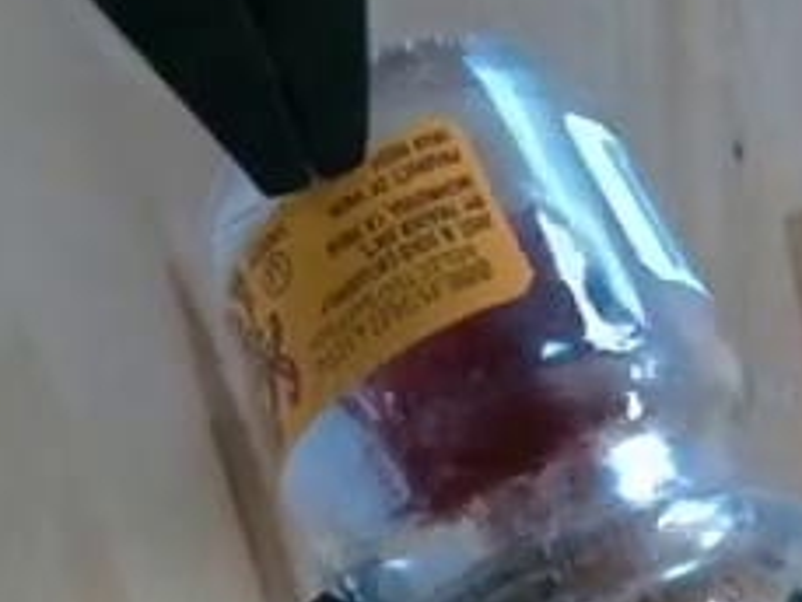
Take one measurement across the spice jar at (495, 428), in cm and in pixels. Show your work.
True size: about 3.8 cm
Edges: (287, 514), (718, 338)
Size in pixels = sqrt((718 - 287)^2 + (514 - 338)^2) = 466 px
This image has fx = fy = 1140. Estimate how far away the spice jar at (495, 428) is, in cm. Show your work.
Distance from the camera = focal length * true size / size in pixels = 1140 * 3.8 / 466 = 9.3 cm
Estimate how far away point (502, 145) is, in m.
0.093
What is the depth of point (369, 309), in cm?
8.9
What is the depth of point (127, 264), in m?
0.131
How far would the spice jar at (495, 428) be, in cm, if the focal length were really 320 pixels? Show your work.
Distance from the camera = focal length * true size / size in pixels = 320 * 3.8 / 466 = 2.6 cm
